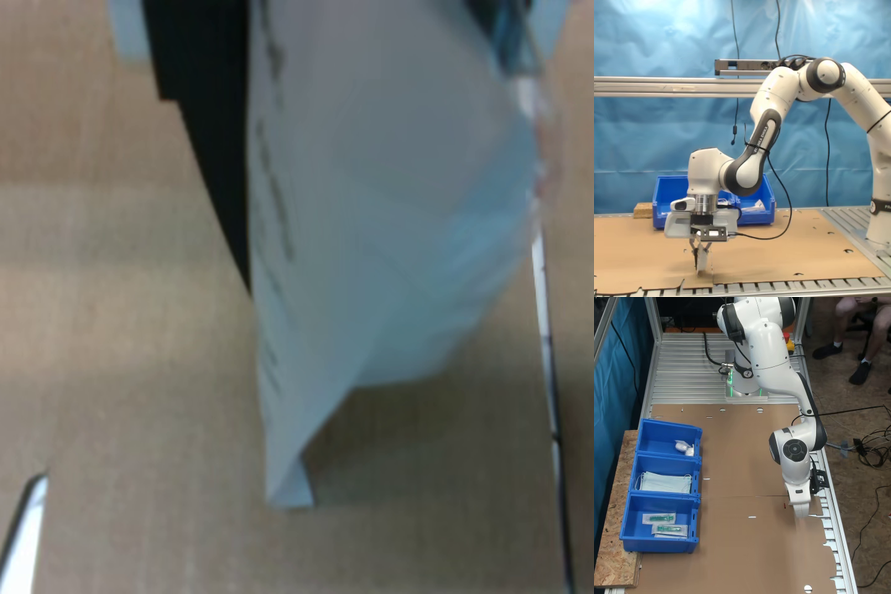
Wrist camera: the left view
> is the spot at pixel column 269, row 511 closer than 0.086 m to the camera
No
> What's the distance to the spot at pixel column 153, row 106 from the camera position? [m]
Around 0.143 m.
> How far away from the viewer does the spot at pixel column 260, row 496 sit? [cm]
Approximately 11.5 cm.
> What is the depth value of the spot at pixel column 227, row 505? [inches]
Estimated at 4.5 in.
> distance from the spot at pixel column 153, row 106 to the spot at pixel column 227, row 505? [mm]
Close to 74 mm.
